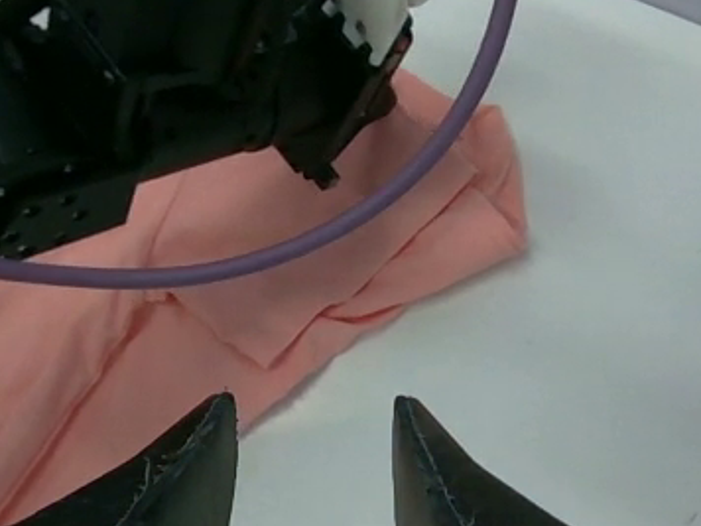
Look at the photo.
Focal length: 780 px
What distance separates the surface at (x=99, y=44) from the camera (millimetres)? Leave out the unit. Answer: 270
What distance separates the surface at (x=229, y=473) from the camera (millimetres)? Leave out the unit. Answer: 139
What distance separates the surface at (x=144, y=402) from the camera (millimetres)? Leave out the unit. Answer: 446
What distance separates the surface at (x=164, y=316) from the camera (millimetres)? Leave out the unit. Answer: 462
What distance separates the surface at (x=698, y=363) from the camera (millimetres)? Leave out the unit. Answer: 451
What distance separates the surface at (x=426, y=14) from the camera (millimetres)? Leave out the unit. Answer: 528
